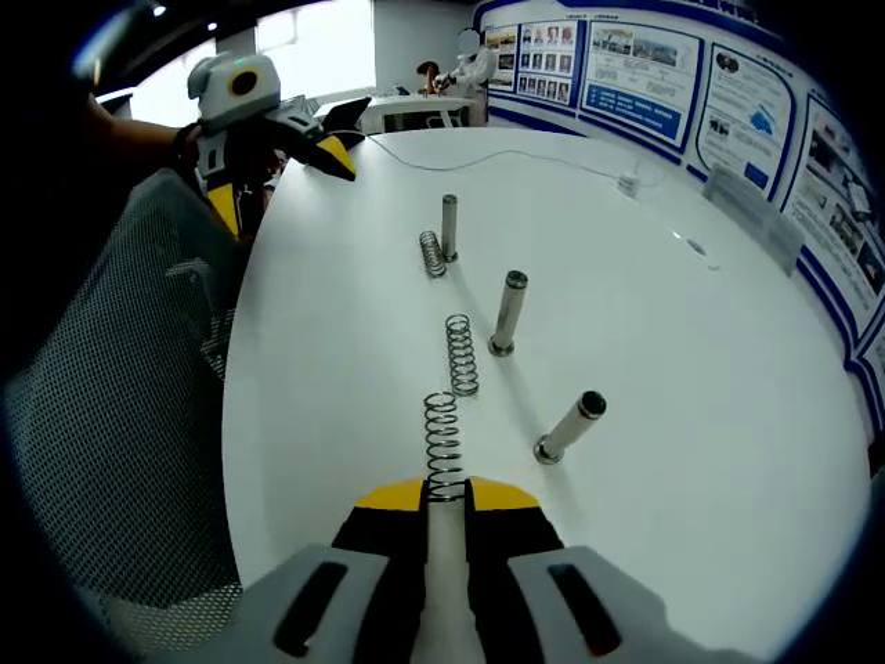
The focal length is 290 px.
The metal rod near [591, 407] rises 5.8 cm from the table.
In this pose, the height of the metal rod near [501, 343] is 5.9 cm.
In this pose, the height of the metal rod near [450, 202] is 5.7 cm.
